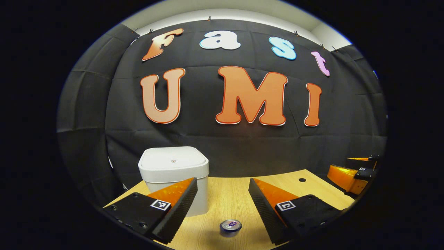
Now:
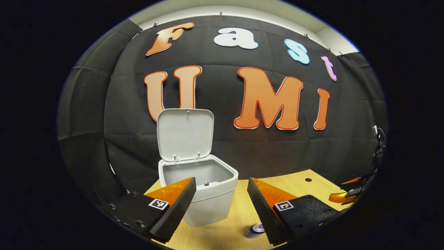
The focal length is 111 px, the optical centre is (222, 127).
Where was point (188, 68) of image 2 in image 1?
[175, 71]
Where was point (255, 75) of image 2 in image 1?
[234, 73]
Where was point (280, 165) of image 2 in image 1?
[269, 163]
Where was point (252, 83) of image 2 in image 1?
[231, 81]
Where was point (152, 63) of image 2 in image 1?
[147, 67]
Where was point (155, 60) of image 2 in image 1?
[150, 65]
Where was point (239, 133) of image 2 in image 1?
[222, 128]
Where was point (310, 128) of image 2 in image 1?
[300, 124]
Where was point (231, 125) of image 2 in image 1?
[214, 121]
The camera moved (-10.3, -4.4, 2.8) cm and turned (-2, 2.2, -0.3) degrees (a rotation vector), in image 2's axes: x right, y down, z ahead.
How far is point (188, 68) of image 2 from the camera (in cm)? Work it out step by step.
Match in image 1: (175, 71)
Lens distortion: too large to triangulate
Depth by eye ≈ 40.8 cm
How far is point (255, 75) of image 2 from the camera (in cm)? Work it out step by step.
Match in image 1: (234, 73)
Lens distortion: too large to triangulate
Depth by eye ≈ 44.1 cm
